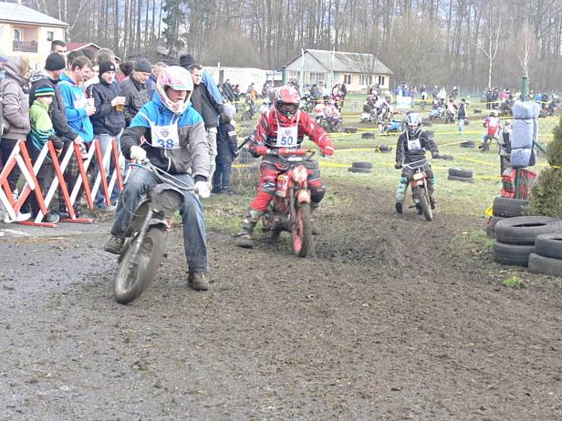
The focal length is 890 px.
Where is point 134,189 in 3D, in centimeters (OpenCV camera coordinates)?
(-131, -18, 798)

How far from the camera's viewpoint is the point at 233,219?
13.0 metres

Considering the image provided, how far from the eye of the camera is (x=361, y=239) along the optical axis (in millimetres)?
11658

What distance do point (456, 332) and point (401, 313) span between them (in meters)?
0.68

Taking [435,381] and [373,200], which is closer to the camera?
[435,381]

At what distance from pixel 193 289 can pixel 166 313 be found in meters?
0.95

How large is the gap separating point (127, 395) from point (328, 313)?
258 cm

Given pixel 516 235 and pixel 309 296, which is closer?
pixel 309 296

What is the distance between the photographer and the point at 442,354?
6.45 metres

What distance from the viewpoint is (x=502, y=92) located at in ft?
242

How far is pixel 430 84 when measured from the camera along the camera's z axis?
243ft

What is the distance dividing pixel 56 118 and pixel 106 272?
3.73 m

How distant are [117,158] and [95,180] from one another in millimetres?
548

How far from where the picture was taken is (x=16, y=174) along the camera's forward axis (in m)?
11.9

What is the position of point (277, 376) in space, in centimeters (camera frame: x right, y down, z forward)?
(-2, 111, 586)

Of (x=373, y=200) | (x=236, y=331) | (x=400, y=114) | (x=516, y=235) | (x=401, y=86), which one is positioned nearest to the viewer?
(x=236, y=331)

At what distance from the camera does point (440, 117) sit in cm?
5233

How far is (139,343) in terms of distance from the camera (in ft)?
21.3

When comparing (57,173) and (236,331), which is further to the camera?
(57,173)

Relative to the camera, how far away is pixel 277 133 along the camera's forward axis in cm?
1069

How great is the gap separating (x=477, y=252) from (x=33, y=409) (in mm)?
6892

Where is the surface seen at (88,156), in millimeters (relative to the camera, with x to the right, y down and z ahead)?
(-2822, -796, 13116)

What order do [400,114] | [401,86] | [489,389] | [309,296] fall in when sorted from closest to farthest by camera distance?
[489,389]
[309,296]
[400,114]
[401,86]
